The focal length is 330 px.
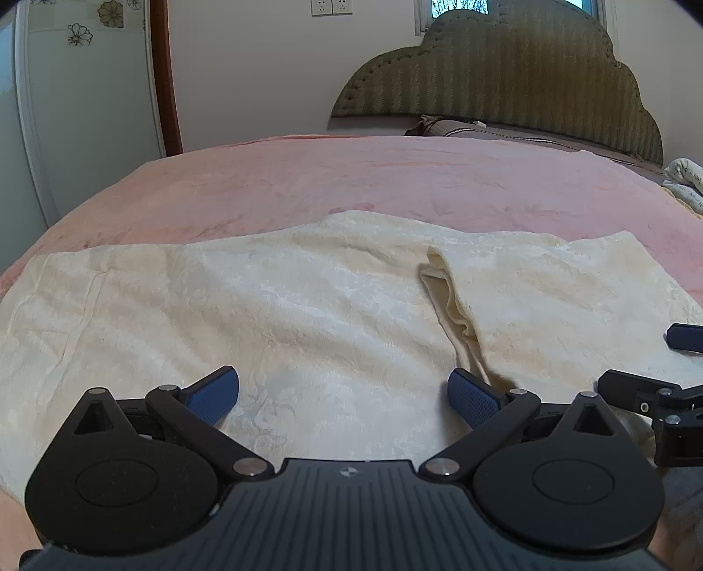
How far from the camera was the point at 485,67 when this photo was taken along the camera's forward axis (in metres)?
1.072

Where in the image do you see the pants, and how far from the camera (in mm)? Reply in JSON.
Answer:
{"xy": [272, 307], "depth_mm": 177}

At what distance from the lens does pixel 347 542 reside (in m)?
0.044

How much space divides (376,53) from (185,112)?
88.0 centimetres

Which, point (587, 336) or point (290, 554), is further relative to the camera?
point (587, 336)

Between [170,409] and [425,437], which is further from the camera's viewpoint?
[425,437]

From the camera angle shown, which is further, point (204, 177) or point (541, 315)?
point (204, 177)

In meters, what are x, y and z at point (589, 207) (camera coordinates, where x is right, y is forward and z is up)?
(0.334, 0.364, 0.129)

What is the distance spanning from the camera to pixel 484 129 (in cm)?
108.1

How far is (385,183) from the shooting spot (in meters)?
0.400

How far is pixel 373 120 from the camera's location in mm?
1291

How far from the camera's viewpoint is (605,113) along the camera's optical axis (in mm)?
1127

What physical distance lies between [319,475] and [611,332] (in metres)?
0.193

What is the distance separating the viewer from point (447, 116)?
1.213 meters

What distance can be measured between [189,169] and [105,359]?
48.5 cm

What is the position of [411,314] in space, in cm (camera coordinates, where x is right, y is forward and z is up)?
(3.2, 17.5, -0.8)

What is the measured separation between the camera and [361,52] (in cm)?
110.9

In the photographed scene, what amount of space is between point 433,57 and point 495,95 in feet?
1.029
